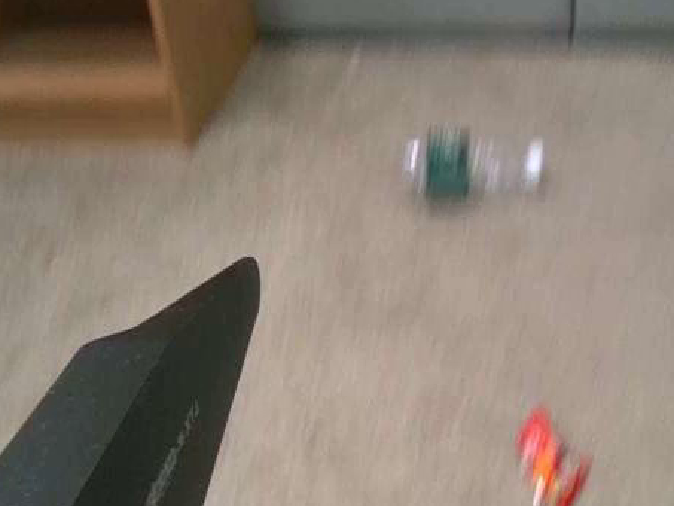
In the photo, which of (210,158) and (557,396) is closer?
(557,396)

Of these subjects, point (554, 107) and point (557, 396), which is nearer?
point (557, 396)

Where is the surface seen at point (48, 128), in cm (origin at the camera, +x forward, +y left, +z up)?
(103.9, 36.6, 12.2)

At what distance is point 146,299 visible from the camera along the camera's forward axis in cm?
78.3

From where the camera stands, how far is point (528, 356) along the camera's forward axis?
0.65 m

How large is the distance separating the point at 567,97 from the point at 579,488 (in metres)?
0.53

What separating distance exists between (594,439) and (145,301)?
461 mm

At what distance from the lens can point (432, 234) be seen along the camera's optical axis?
789mm

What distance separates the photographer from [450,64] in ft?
3.47

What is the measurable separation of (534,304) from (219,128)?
484 millimetres

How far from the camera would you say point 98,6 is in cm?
118.8

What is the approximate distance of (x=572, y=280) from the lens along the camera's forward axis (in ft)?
2.33

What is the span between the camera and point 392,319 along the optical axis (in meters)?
0.71

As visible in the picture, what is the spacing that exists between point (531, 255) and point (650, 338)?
0.494 ft

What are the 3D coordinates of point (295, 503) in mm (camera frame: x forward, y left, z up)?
(578, 29, -146)

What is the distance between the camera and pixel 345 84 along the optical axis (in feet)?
3.43

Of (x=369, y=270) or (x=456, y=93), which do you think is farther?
(x=456, y=93)

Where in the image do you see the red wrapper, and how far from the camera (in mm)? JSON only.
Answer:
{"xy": [551, 465], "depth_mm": 554}
